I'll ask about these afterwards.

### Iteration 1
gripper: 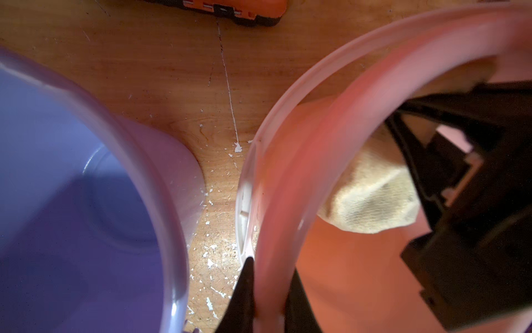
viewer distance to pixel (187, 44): 0.243 metres
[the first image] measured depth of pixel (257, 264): 0.071 metres

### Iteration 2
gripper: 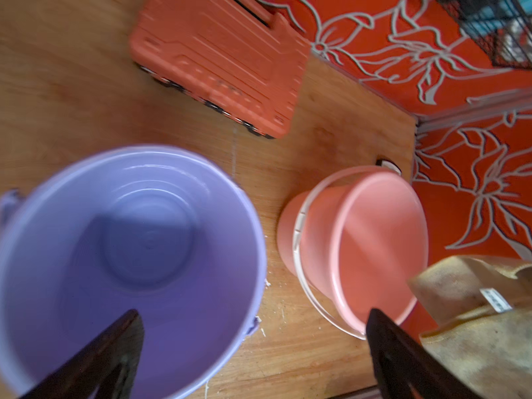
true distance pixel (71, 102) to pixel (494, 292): 0.545 metres
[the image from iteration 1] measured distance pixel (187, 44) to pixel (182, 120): 0.092 metres

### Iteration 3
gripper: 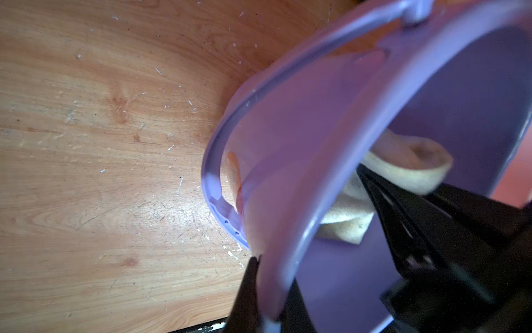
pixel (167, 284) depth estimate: 0.251 metres
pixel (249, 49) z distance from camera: 0.227 metres
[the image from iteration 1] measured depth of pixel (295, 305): 0.062 metres
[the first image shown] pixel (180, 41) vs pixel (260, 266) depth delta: 0.172 metres
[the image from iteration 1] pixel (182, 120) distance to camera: 0.250 metres
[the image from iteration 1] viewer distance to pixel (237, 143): 0.263 metres
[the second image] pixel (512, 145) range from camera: 0.546 metres
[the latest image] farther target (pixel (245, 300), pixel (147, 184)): Pixel (147, 184)
